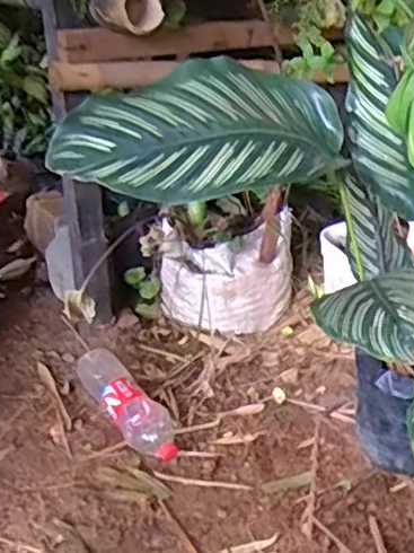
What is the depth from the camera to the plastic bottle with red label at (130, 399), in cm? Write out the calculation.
Edge pixels: (89, 350), (172, 458)
Real size across the line of sight ≈ 27.2 cm
Apparent size = √((172 - 89)² + (458 - 350)²) = 136 px
Focal length ≈ 660 px
Distance = focal length · real size / apparent size = 660 · 27.2 / 136 = 132.0 cm
